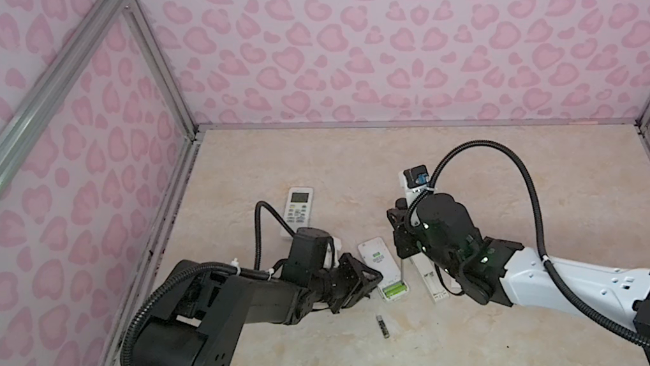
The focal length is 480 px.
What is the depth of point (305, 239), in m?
0.770
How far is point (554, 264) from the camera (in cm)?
58.2
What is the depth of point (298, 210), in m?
1.043
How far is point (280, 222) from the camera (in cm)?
92.6
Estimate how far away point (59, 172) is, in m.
0.804
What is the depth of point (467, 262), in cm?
65.6
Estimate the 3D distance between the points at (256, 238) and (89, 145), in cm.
37.0
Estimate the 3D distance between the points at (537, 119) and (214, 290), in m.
0.966
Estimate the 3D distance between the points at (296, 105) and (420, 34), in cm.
36.5
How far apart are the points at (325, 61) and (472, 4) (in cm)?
35.9
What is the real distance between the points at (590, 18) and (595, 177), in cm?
36.2
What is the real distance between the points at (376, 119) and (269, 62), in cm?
30.6
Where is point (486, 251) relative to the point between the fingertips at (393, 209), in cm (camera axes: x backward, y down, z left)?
19.6, 4.0, -12.9
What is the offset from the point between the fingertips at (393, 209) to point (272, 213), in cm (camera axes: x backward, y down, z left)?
-5.6, 1.1, 23.4
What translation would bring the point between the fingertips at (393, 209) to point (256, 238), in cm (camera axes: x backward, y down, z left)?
4.4, 4.5, 23.6
